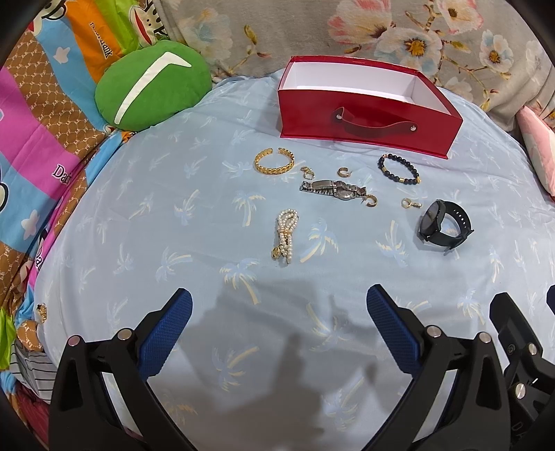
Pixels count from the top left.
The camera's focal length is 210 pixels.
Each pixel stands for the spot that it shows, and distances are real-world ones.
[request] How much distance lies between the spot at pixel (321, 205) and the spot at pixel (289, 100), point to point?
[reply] roughly 177 mm
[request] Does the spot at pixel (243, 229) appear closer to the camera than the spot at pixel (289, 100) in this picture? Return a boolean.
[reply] true
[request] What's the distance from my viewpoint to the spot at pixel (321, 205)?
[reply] roughly 255 mm
